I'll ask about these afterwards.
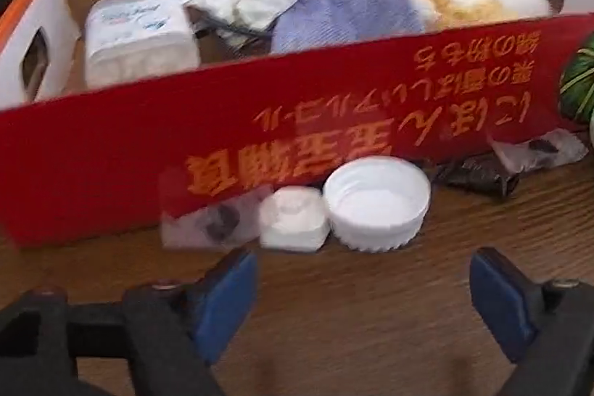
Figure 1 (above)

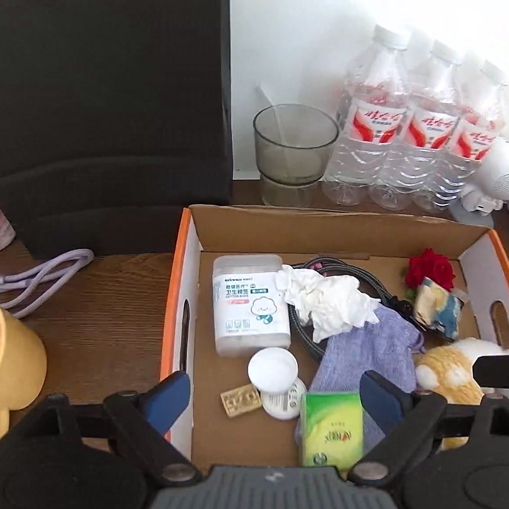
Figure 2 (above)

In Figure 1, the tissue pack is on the left.
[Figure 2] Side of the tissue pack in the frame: right.
